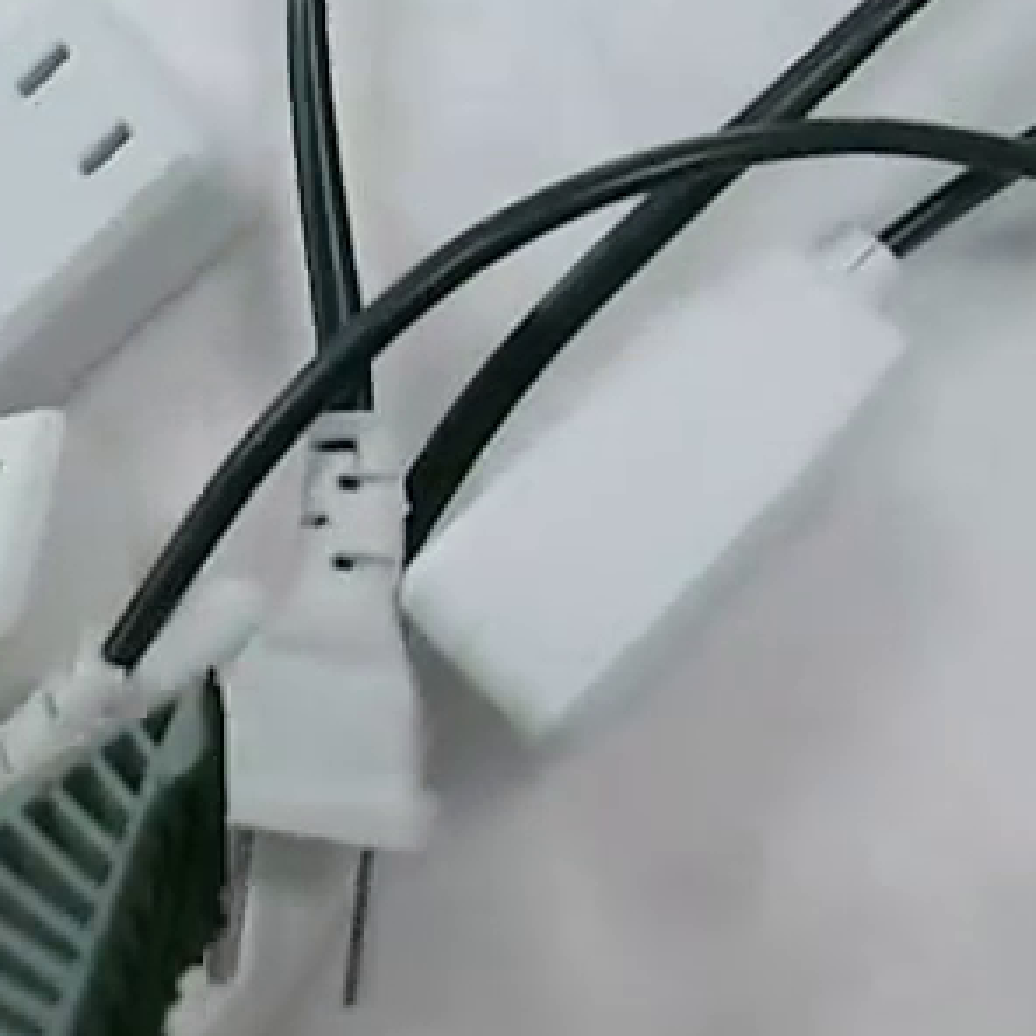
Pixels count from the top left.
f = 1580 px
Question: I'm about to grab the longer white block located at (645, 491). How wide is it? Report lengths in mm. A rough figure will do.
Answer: 20mm.

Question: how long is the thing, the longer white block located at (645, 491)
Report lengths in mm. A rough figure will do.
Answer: 60mm.

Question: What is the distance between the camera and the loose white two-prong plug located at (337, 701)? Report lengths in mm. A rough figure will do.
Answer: 148mm.

